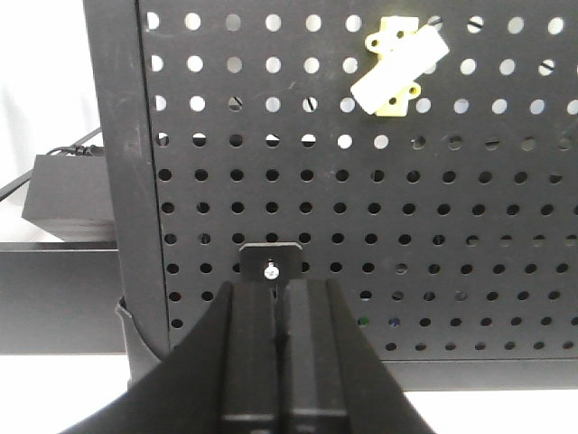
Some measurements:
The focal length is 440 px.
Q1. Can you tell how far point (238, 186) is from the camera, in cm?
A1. 19.5 cm.

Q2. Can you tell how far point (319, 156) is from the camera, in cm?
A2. 18.9 cm.

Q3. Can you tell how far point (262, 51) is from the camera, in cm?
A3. 17.6 cm.

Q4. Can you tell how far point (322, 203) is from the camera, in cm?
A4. 19.8 cm.

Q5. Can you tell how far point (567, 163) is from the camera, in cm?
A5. 19.3 cm.

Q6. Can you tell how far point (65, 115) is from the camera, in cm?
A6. 89.1 cm.

